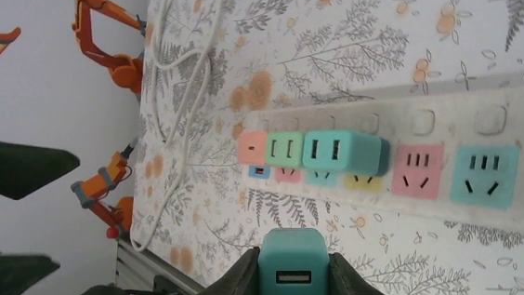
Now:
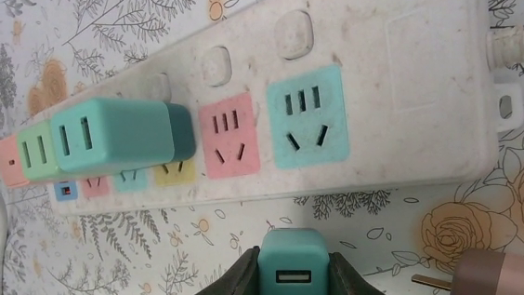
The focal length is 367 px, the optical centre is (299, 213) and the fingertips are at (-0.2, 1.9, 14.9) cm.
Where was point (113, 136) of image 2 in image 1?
[353, 156]
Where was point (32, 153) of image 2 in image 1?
[279, 148]
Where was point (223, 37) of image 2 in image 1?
[434, 105]
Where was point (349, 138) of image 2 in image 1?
[513, 195]
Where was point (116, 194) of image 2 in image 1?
[305, 184]
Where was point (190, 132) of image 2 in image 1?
[386, 159]
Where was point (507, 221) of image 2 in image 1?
out of view
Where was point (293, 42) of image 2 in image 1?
[489, 125]
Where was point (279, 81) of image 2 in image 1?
[469, 145]
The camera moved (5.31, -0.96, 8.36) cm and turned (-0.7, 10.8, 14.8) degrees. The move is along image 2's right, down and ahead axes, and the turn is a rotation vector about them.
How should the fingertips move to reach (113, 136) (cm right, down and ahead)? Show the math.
Match in image 1: (353, 156)
Lens distortion: small
With the camera's turn undone = (353, 156) rotated by (0.7, -10.8, -14.8) degrees = (267, 149)
Parallax in x = 267 - 113 = 154 px
Pixels from centre = 267 - 299 = -32 px
Depth = (focal length * move right - pixels from centre * move ahead) / parallax = (367 * 5.31 - (-32) * 8.36) / 154 = (1948.77 - (-267.52)) / 154 = 2216.29 / 154 = 14.4 cm
Right of the camera = (x - centre x) * depth / focal length = (113 - 299) * 14.4 / 367 = -7.3 cm
Down from the camera = (y - centre y) * depth / focal length = (136 - 213) * 14.4 / 367 = -3.0 cm
Offset = (right, down, depth) - fingertips = (-7.3, -3.0, 14.4) - (-0.2, 1.9, 14.9) = (-7.1, -4.9, -0.5) cm
Is that point where the fingertips would close? no
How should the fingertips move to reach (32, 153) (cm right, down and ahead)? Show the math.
Match in image 1: (279, 148)
Lens distortion: small
With the camera's turn undone = (279, 148) rotated by (0.7, -10.8, -14.8) degrees = (191, 158)
Parallax in x = 191 - 32 = 159 px
Pixels from centre = 191 - 299 = -108 px
Depth = (focal length * move right - pixels from centre * move ahead) / parallax = (367 * 5.31 - (-108) * 8.36) / 159 = (1948.77 - (-902.88)) / 159 = 2851.65 / 159 = 17.9 cm
Right of the camera ≈ -13.2 cm
Down from the camera ≈ -3.0 cm
Offset = (right, down, depth) - fingertips = (-13.2, -3.0, 17.9) - (-0.2, 1.9, 14.9) = (-13.0, -4.9, 3.0) cm
Is that point where the fingertips would close? no
